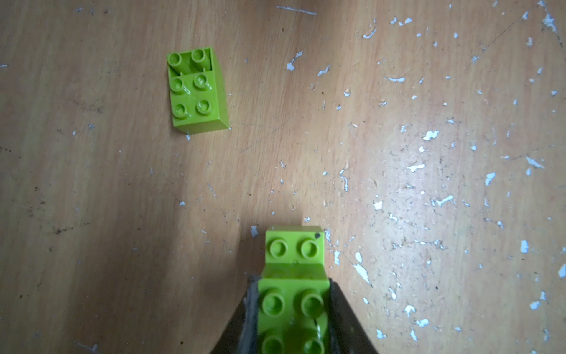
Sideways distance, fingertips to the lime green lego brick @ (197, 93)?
Laterally, the lime green lego brick @ (197, 93) lies away from the gripper tips by 59 mm left.
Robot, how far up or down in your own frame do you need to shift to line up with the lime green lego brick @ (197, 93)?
Aligning the fingers with the lime green lego brick @ (197, 93), as seen in the wrist camera, takes a vertical move of 76 mm up.
